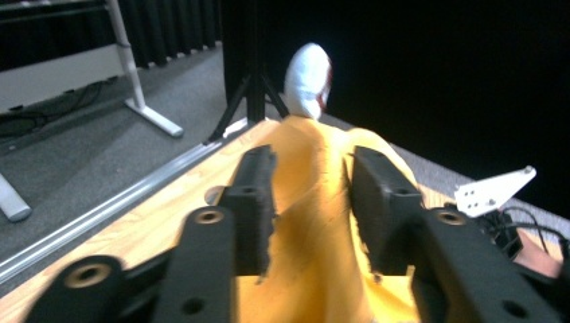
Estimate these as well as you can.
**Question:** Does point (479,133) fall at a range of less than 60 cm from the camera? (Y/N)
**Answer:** N

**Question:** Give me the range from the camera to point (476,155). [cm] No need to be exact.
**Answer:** 115

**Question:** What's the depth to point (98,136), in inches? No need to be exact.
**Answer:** 62

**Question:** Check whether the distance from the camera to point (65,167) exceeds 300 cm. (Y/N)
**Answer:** N

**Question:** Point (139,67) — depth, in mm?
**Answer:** 2199

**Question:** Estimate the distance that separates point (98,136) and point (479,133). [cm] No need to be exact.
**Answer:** 181

